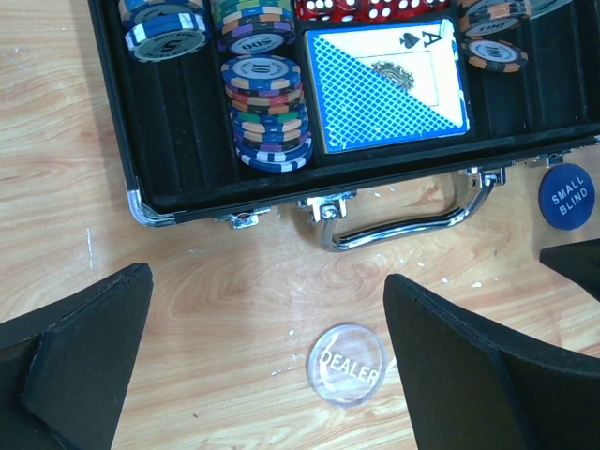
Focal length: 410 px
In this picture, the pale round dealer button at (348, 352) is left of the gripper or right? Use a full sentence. For alignment with the pale round dealer button at (348, 352), the direction of travel is right.
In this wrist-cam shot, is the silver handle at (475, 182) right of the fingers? yes
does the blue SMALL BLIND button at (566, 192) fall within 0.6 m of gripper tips yes
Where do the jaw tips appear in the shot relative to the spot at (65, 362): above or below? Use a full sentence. In the shot, the jaw tips are above the spot at (65, 362).
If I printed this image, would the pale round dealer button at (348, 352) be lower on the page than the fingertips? Yes.
